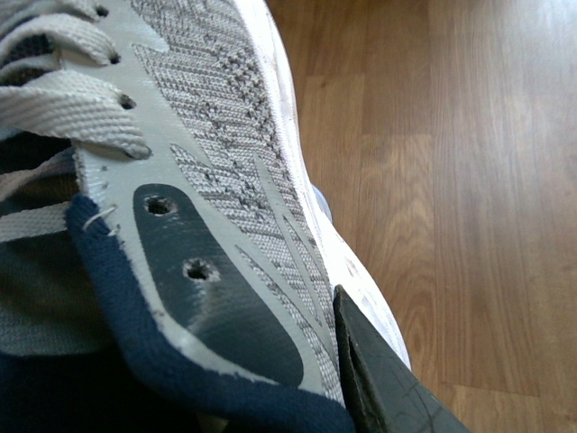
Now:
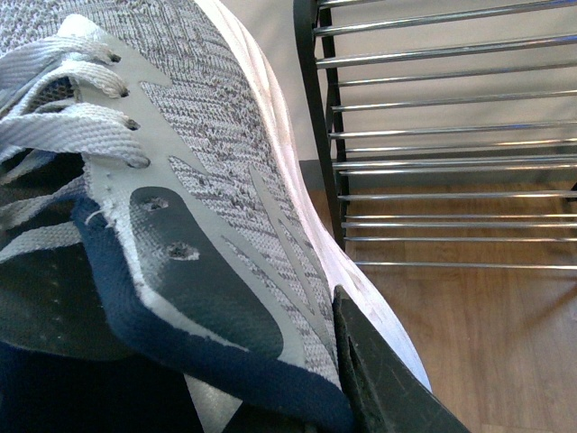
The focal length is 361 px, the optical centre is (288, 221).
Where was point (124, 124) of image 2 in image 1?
moved
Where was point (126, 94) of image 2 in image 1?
moved
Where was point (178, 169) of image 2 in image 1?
moved
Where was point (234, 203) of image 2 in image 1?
moved
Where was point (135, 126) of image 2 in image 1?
moved
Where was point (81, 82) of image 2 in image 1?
moved
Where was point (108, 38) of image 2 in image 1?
out of view
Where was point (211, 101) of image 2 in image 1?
moved
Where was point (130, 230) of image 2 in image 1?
moved
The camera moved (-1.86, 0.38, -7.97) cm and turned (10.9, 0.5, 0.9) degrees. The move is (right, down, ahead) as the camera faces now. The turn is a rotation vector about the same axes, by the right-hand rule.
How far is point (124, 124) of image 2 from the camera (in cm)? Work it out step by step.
Same point in image 1: it moved, so can't triangulate
Depth by eye: about 7.1 cm
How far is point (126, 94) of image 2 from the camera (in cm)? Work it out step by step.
Same point in image 1: it moved, so can't triangulate
Depth by eye: about 8.0 cm
